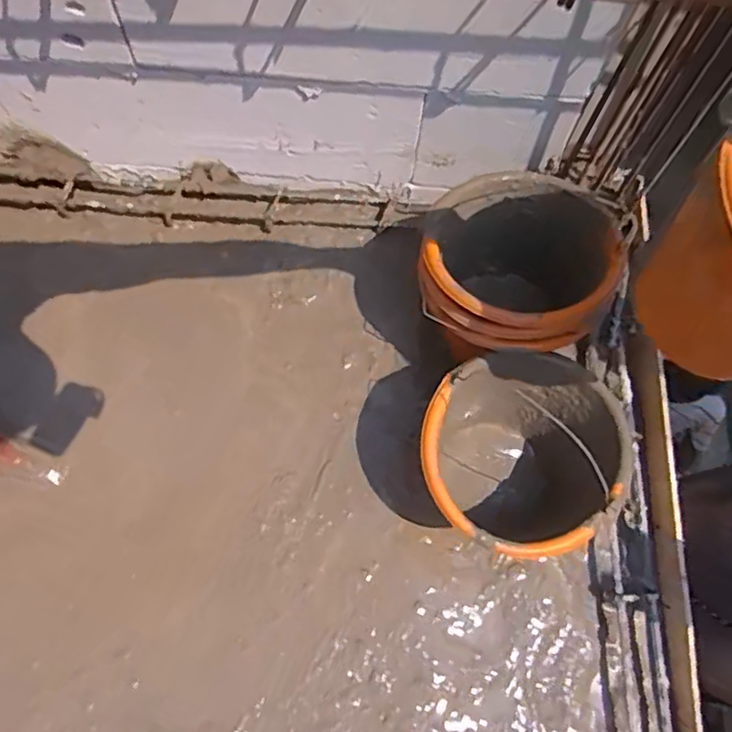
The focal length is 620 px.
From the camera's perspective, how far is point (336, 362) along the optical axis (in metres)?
0.93

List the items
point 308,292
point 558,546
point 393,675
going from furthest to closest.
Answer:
point 308,292, point 393,675, point 558,546

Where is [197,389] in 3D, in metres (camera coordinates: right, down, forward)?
(-0.249, 0.034, 0.907)

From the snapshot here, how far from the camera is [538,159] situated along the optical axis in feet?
3.00

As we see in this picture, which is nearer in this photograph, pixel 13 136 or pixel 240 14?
pixel 240 14

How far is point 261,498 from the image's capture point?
846 mm

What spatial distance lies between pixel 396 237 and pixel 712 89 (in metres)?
0.46

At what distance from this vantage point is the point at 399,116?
0.87 m

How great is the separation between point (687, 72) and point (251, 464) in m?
0.78

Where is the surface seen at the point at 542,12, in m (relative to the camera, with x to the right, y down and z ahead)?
(0.201, -0.402, 0.700)

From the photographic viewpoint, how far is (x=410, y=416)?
899mm

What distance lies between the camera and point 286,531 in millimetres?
830

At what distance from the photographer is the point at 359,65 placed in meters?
0.79

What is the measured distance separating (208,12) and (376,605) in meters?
0.76

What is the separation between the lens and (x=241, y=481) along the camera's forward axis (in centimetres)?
85.6

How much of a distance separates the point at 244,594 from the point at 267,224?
55.9 cm

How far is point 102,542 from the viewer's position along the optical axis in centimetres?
83.2

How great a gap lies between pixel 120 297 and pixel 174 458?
266 millimetres

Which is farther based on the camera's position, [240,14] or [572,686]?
[572,686]

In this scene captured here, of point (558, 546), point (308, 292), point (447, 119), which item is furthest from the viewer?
point (308, 292)

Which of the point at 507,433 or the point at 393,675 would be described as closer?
the point at 393,675

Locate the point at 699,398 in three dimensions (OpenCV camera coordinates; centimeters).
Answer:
(135.4, 13.4, 249.7)

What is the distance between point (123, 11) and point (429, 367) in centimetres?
59.6
